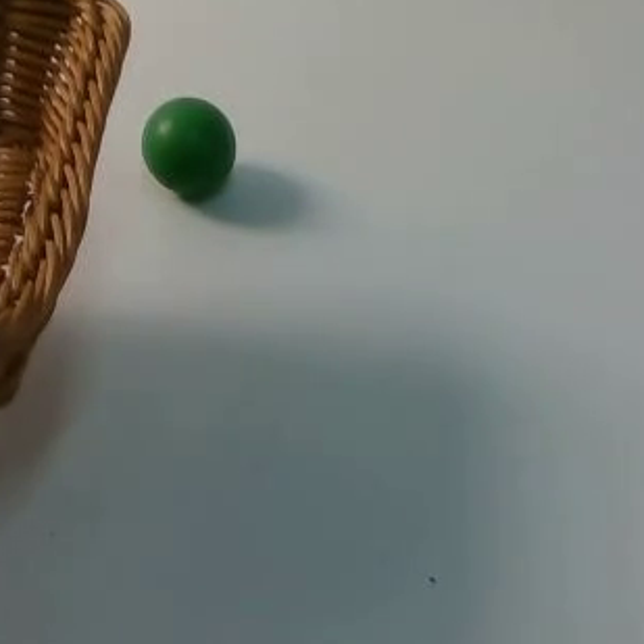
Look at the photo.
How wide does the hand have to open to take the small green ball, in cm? roughly 4.3 centimetres
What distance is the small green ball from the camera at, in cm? The small green ball sits about 56.8 centimetres away.
